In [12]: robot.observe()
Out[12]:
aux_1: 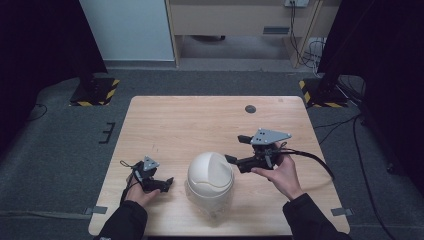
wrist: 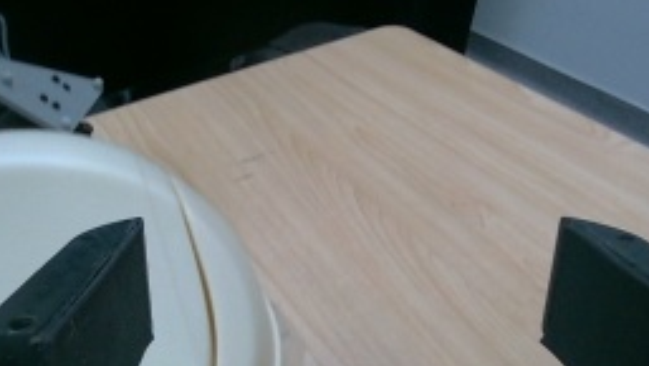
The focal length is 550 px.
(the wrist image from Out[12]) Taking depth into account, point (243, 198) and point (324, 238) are 3 inches apart.
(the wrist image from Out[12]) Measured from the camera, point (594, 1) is 58 inches away.
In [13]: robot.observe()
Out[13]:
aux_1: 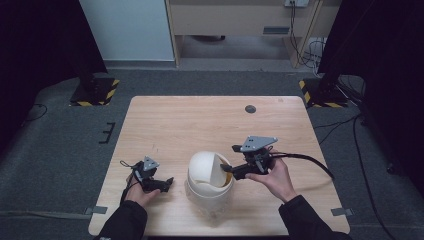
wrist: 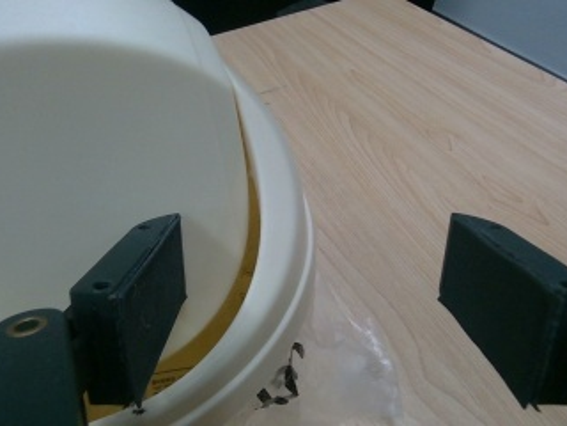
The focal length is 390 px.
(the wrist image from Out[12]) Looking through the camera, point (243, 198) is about 17 inches away.
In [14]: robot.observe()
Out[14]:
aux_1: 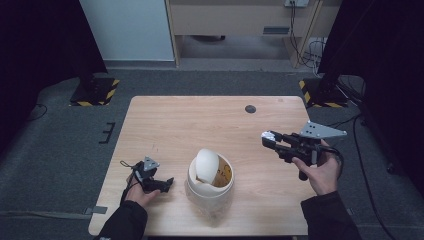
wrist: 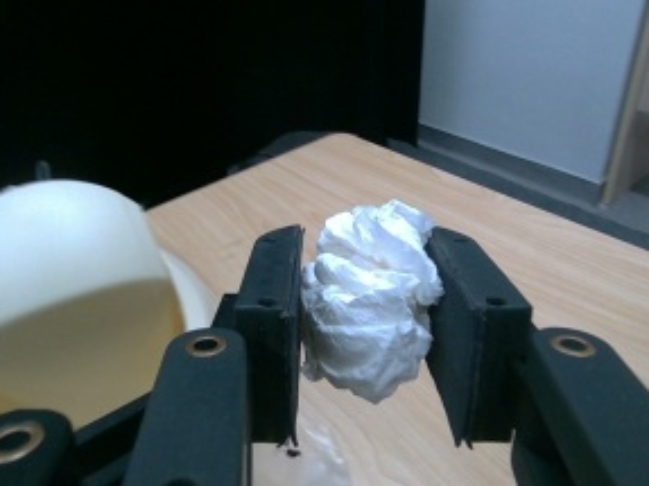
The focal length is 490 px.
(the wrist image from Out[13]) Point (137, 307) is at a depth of 3 inches.
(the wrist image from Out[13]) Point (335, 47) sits 18 inches from the camera.
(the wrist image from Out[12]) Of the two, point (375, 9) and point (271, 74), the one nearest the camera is point (271, 74).
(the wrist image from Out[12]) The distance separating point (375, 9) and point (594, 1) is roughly 22 inches.
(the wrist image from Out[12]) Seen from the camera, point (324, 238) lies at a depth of 15 inches.
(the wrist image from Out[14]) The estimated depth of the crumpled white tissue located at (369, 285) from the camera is 3 inches.
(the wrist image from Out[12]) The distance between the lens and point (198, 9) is 48 inches.
